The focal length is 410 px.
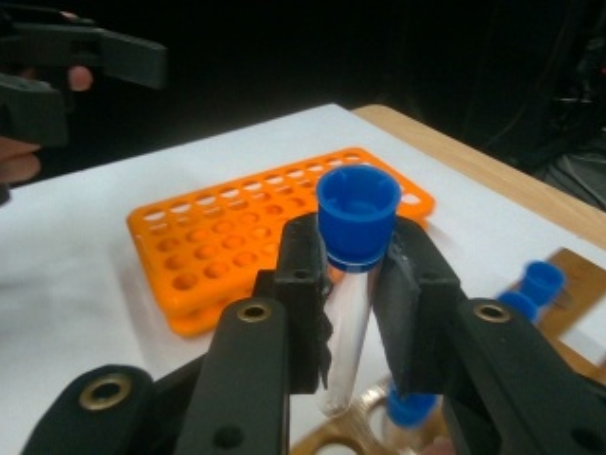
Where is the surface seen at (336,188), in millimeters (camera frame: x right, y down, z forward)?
(6, -7, 72)

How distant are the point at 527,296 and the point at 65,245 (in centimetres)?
38.7

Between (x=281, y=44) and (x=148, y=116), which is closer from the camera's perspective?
(x=148, y=116)

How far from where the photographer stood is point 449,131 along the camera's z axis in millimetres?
1608

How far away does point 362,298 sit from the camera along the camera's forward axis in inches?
3.32

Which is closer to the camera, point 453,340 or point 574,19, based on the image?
point 453,340

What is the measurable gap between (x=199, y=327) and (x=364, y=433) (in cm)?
15.9

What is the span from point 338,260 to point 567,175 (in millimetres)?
1956

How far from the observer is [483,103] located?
1.482 meters

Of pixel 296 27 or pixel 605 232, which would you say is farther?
pixel 296 27

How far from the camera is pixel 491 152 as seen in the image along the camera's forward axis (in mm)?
1564

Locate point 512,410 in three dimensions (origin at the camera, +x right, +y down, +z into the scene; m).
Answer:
(0.025, 0.022, 0.049)

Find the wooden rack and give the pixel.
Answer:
[570,285]

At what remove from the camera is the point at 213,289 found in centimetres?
28.1

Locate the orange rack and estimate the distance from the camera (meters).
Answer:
[258, 237], 0.325 meters

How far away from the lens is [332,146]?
0.540 meters

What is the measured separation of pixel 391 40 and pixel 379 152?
122.4 centimetres

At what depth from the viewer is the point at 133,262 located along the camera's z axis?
0.372 meters

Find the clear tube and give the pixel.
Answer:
(351, 332)

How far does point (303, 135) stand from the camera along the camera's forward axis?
22.35 inches
